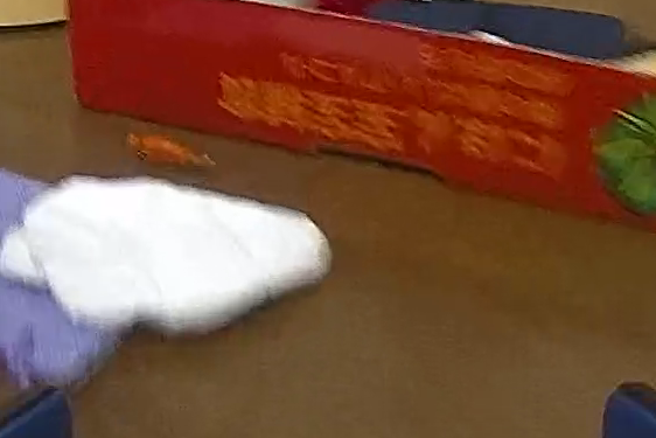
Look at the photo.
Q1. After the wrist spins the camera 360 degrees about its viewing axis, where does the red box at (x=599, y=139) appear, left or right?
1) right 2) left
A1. 1) right

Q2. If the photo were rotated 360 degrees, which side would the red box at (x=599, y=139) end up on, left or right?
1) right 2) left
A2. 1) right

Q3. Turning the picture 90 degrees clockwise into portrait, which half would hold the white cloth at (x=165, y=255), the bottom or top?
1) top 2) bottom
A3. 1) top

